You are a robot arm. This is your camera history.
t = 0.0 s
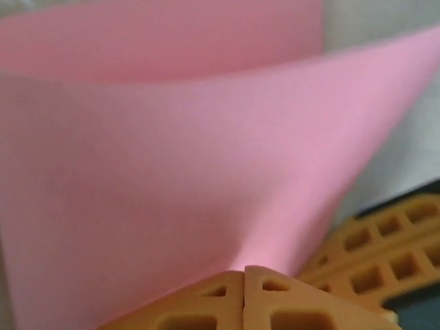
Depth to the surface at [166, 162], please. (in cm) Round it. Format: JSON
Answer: {"answer_cm": 8}
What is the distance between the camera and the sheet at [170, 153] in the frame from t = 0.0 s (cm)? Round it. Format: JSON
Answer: {"answer_cm": 8}
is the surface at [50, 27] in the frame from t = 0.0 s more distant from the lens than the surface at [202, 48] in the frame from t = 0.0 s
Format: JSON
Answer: {"answer": false}
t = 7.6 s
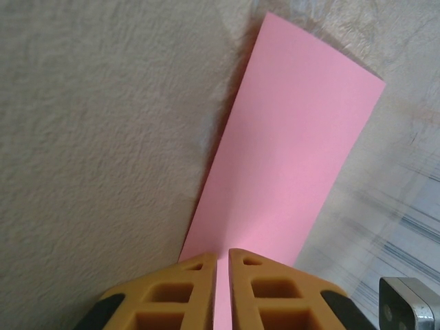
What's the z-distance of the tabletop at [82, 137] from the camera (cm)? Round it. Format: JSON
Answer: {"answer_cm": 4}
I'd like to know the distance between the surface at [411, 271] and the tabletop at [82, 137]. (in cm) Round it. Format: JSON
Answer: {"answer_cm": 73}
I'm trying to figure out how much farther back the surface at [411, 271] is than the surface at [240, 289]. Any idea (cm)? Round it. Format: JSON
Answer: {"answer_cm": 51}
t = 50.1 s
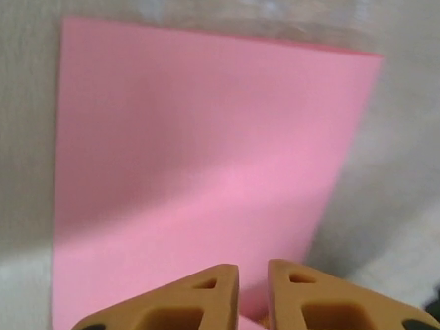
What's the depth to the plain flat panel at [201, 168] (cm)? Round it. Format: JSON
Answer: {"answer_cm": 11}
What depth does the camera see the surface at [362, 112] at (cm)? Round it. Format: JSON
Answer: {"answer_cm": 14}
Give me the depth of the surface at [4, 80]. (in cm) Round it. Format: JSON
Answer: {"answer_cm": 7}
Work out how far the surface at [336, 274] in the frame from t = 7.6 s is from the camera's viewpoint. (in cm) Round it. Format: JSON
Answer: {"answer_cm": 30}
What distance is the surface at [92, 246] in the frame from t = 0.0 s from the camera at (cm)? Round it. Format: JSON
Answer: {"answer_cm": 8}
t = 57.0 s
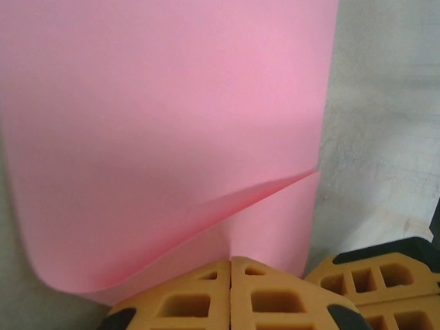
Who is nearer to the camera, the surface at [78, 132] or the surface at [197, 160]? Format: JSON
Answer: {"answer": "surface at [78, 132]"}
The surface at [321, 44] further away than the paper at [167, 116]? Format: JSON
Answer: {"answer": true}
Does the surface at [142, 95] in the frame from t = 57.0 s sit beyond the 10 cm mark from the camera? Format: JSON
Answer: {"answer": false}
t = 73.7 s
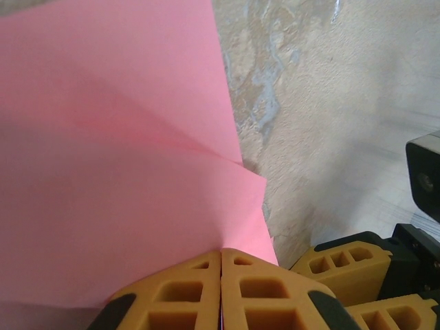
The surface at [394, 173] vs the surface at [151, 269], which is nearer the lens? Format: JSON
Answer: {"answer": "surface at [151, 269]"}
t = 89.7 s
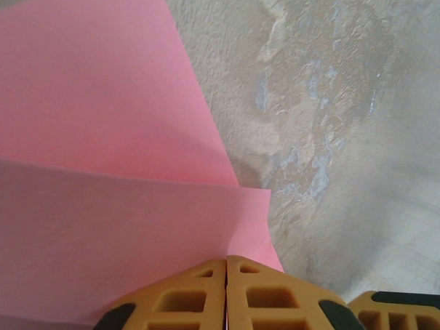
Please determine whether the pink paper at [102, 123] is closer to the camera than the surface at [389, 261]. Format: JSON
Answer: {"answer": true}
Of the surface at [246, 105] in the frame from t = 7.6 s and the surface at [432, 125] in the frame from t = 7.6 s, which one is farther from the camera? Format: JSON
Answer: {"answer": "surface at [432, 125] in the frame from t = 7.6 s"}
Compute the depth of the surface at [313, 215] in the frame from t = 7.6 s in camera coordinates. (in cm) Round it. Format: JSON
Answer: {"answer_cm": 14}
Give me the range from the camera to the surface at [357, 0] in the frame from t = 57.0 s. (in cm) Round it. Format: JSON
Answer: {"answer_cm": 12}
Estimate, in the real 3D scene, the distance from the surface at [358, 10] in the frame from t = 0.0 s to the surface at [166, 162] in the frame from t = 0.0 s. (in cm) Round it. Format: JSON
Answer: {"answer_cm": 8}
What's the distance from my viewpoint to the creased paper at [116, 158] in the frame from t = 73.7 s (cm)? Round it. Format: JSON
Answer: {"answer_cm": 6}
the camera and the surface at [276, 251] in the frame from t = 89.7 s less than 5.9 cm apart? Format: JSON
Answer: {"answer": false}
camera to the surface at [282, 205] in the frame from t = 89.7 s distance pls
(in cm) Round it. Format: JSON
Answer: {"answer_cm": 10}
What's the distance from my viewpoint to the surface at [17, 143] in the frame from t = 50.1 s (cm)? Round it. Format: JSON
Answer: {"answer_cm": 8}
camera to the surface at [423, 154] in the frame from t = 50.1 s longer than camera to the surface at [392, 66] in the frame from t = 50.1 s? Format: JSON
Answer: {"answer": true}
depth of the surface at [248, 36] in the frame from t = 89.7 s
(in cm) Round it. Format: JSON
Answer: {"answer_cm": 7}
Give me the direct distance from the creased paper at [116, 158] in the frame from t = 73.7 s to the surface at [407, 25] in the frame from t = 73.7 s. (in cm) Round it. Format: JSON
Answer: {"answer_cm": 16}
